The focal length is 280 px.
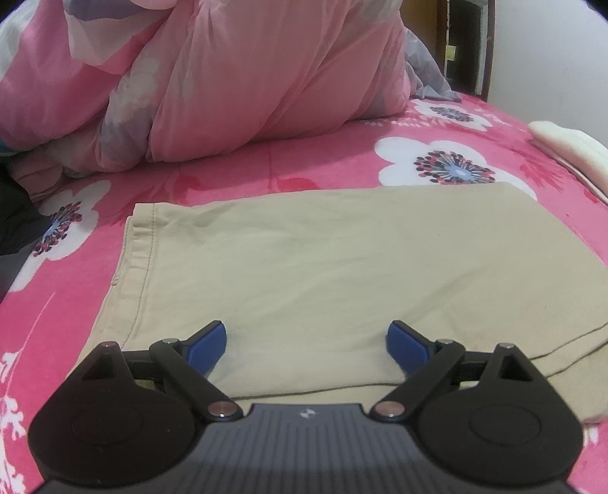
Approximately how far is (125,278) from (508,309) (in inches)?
10.40

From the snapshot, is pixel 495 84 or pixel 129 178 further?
pixel 495 84

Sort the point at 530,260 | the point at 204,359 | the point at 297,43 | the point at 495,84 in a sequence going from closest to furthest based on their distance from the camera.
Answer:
the point at 204,359 → the point at 530,260 → the point at 297,43 → the point at 495,84

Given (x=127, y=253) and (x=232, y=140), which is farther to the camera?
(x=232, y=140)

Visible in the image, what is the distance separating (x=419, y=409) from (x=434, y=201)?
226 mm

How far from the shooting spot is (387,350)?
0.133 m

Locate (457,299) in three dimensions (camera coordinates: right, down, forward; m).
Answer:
(0.096, 0.026, 0.159)

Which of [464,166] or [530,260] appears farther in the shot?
[464,166]

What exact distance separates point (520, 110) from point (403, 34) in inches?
60.35

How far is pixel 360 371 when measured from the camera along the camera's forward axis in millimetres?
128

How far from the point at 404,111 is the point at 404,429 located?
627 mm

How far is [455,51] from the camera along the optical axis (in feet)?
6.719

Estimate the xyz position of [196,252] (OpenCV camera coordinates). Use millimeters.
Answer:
(-78, -5, 193)

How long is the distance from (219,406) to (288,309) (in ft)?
0.330

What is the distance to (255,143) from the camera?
411mm

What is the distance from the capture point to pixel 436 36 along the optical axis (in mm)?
1742

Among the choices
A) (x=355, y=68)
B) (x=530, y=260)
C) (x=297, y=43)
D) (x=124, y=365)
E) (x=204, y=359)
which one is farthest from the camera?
(x=355, y=68)

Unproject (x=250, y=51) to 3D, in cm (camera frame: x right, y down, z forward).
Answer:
(-5.8, -21.8, 23.5)

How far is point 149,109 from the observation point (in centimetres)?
26.7

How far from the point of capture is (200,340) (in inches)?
4.16

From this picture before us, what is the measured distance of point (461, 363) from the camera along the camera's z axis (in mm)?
84

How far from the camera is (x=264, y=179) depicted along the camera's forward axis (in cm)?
33.7

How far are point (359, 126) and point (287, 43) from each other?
0.244 metres
